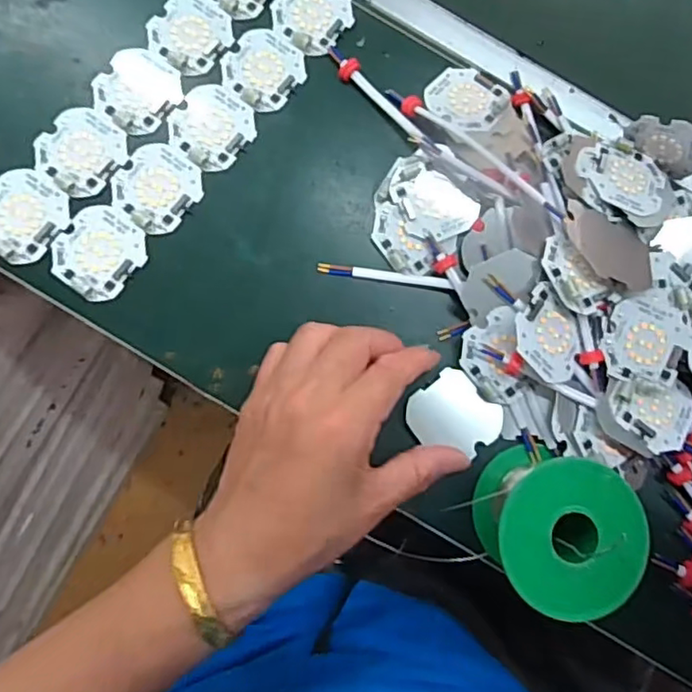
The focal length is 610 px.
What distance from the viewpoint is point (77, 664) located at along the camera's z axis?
28.8cm

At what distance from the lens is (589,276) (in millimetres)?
316

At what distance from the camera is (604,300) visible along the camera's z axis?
0.31 meters

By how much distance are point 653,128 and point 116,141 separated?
1.028 feet

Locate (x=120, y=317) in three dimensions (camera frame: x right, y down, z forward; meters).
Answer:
(-0.122, -0.019, 0.359)

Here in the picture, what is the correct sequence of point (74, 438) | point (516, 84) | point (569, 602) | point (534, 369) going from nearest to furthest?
point (569, 602), point (534, 369), point (516, 84), point (74, 438)

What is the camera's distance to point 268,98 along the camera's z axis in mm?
360

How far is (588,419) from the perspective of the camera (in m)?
0.32

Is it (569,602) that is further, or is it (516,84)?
(516,84)

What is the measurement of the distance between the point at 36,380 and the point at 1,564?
297 millimetres

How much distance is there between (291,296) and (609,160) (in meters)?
0.20

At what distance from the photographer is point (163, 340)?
357mm

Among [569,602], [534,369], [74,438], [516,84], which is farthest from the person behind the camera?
[74,438]

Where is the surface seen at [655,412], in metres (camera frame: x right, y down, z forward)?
(0.171, 0.036, 0.321)

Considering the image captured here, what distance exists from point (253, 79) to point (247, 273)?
11.9cm

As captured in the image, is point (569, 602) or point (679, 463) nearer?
point (569, 602)

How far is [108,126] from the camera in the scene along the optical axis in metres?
0.36

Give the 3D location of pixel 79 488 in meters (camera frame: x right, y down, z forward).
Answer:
(-0.379, 0.197, 0.993)

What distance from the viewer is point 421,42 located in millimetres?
363

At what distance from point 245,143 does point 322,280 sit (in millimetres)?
95

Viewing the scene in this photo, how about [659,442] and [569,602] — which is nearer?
[569,602]

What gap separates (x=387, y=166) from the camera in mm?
350

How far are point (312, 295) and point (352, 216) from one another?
5.1cm
